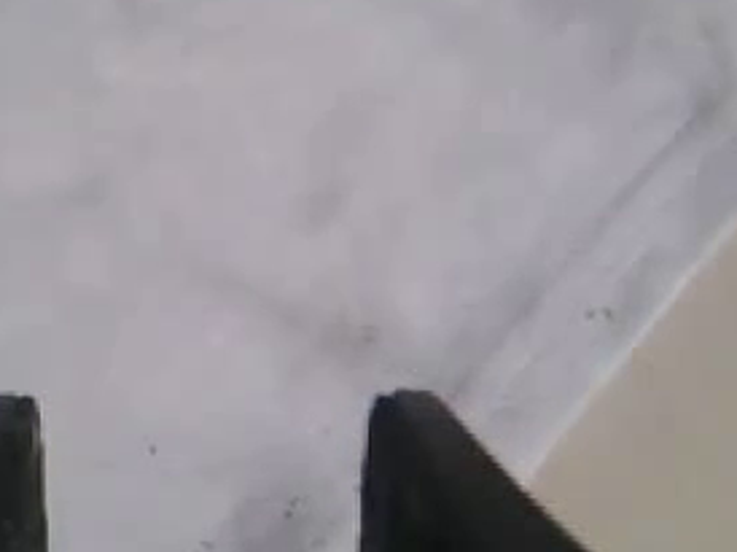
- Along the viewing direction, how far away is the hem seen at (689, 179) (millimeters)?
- about 267 millimeters
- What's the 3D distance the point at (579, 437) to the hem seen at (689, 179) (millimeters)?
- about 55 millimeters
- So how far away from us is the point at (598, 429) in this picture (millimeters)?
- about 259 millimeters
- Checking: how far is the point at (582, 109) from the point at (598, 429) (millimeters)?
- about 60 millimeters
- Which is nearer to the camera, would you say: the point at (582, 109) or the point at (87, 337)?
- the point at (87, 337)
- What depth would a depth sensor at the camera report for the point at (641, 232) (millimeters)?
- about 263 millimeters
